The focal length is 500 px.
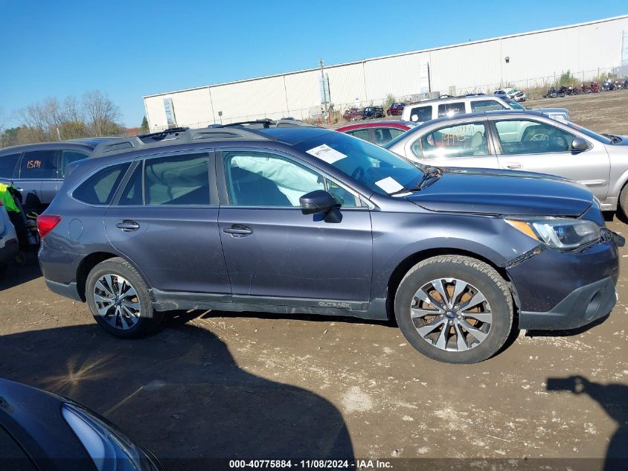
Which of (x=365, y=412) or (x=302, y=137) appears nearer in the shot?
(x=365, y=412)

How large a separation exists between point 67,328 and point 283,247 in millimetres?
2788

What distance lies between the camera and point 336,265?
3.78 meters

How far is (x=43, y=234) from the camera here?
4893 millimetres

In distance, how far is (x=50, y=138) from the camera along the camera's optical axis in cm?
3908

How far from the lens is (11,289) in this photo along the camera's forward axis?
264 inches

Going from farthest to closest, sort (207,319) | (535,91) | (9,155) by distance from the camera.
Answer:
(535,91)
(9,155)
(207,319)

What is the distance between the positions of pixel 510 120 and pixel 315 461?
5291 mm

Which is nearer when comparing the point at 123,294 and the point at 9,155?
the point at 123,294

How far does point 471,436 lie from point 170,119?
7584cm

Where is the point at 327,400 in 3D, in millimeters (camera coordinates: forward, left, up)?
(3420, -95, -1139)

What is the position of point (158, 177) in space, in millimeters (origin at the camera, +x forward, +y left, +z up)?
(4513, 1418, 528)

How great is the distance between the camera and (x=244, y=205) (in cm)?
408

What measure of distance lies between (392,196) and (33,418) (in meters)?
2.68

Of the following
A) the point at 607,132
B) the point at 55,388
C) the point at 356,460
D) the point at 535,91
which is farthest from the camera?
the point at 535,91

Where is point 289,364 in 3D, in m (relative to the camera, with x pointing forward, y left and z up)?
(3.95, 0.19, -1.03)

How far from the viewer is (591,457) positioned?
2647 millimetres

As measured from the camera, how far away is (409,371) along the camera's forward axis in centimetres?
365

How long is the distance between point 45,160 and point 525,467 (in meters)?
8.60

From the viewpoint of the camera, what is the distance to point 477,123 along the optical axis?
665cm

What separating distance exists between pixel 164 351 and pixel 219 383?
34.8 inches

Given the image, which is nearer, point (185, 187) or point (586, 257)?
point (586, 257)

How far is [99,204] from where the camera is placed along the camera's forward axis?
4.65 m
